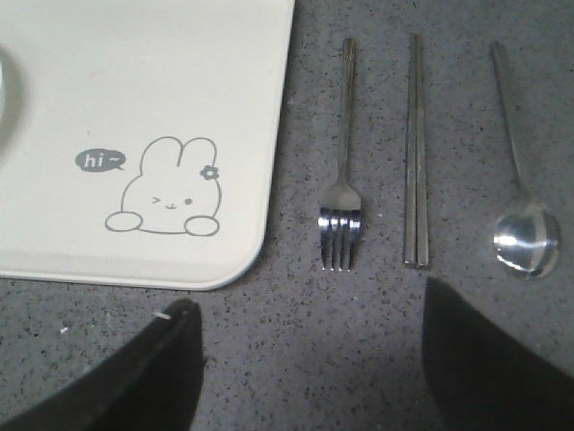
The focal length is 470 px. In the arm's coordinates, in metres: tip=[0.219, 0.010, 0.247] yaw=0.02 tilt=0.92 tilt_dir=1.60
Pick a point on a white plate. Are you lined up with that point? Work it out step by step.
White plate: pixel (145, 84)
Going straight down, the gripper lands at: (322, 415)
Gap right in the picture ≈ -0.119 m
Gap up in the picture ≈ 0.214 m
Picture right, in the arm's axes = (cos(yaw), sin(yaw)) = (cos(0.02), sin(0.02)) = (1.000, 0.020)
Picture up, in the arm's axes = (-sin(yaw), cos(yaw)) = (-0.020, 1.000)
Move = gap right × picture right + gap up × picture up = -0.119 × (1.000, 0.020) + 0.214 × (-0.020, 1.000) = (-0.123, 0.212) m
Target = tip + move = (0.219, 0.010) + (-0.123, 0.212) = (0.096, 0.222) m
Distance to move = √((-0.123)² + 0.212²) = 0.245 m
Lined up (within 0.02 m)? 0.245 ≥ 0.02, so no
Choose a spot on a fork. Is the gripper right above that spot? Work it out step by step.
Fork: pixel (340, 205)
Going straight down, the gripper lands at: (322, 415)
Gap right in the picture ≈ 0.014 m
Gap up in the picture ≈ 0.114 m
Picture right, in the arm's axes = (cos(yaw), sin(yaw)) = (cos(0.02), sin(0.02)) = (1.000, 0.020)
Picture up, in the arm's axes = (-sin(yaw), cos(yaw)) = (-0.020, 1.000)
Move = gap right × picture right + gap up × picture up = 0.014 × (1.000, 0.020) + 0.114 × (-0.020, 1.000) = (0.012, 0.114) m
Target = tip + move = (0.219, 0.010) + (0.012, 0.114) = (0.231, 0.124) m
Distance to move = √(0.012² + 0.114²) = 0.115 m
Lined up (within 0.02 m)? 0.115 ≥ 0.02, so no
